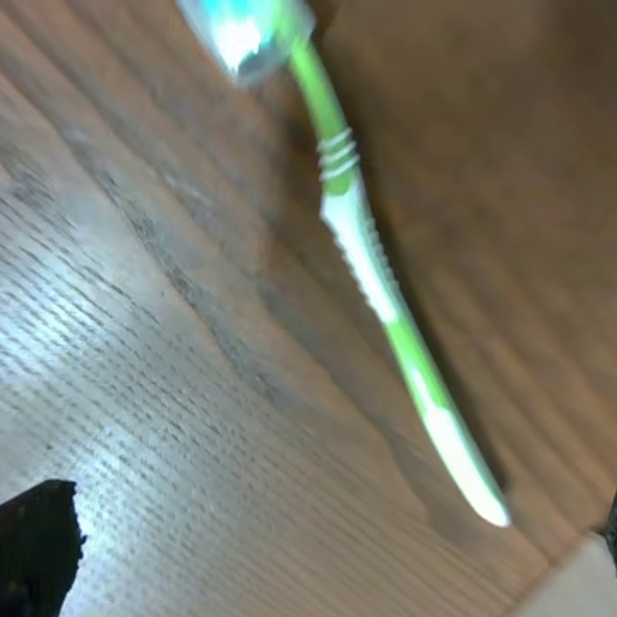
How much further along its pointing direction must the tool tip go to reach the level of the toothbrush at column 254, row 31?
77 millimetres.
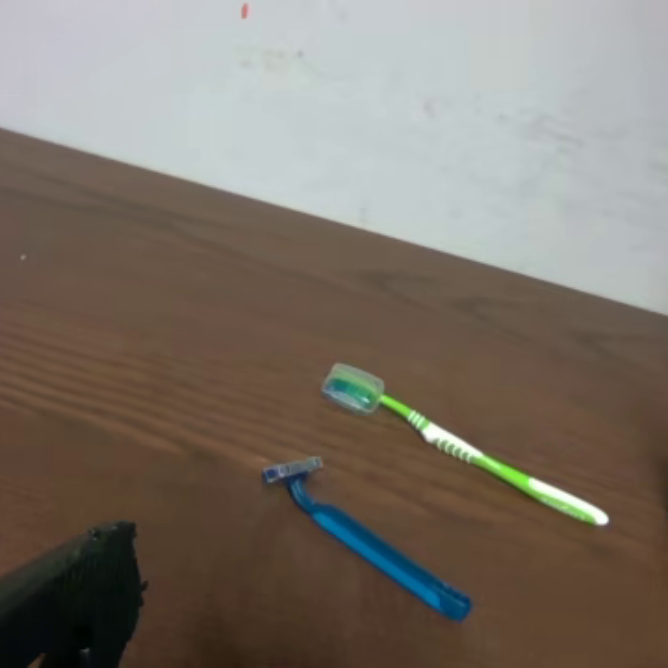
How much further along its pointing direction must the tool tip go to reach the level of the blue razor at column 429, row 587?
127 millimetres.
